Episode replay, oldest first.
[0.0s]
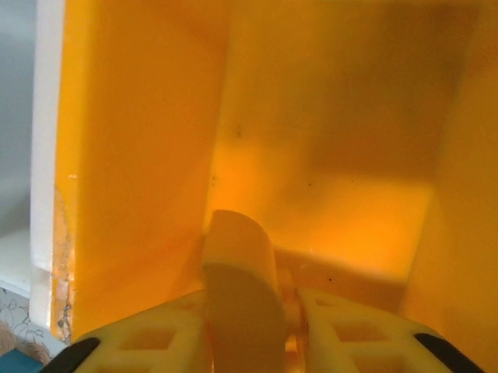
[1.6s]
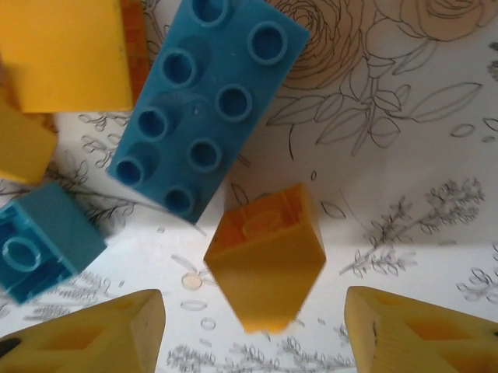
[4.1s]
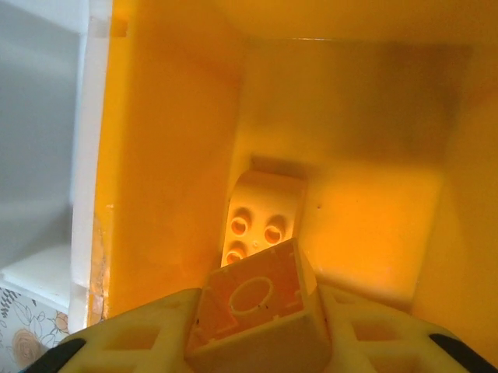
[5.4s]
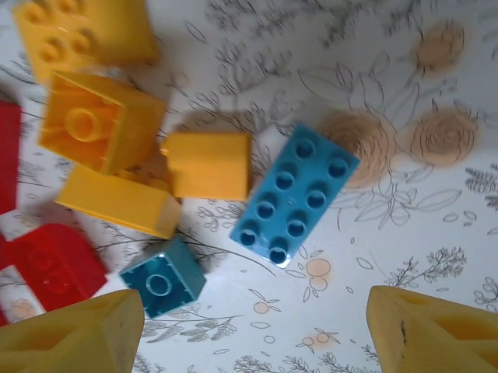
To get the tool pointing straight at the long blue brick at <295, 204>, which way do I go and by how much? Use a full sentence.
Relative to where the gripper currently aims, the long blue brick at <295, 204> lies 1.9 cm right and 0.6 cm up.
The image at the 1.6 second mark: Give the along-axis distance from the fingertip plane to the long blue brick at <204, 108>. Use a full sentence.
Along where the gripper points, the separation between its tips and the long blue brick at <204, 108> is 1.2 cm.
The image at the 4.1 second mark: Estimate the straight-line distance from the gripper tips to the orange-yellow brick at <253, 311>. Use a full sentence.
Distance from the claw tips to the orange-yellow brick at <253, 311> is estimated at 2.2 cm.
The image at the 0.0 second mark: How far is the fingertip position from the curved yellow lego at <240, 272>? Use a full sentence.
The Euclidean distance from the gripper fingertips to the curved yellow lego at <240, 272> is 2.9 cm.
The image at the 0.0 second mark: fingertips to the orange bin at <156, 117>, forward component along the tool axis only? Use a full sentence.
Depth-wise, along the approach, the orange bin at <156, 117> lies in front of the fingers by 3.6 cm.
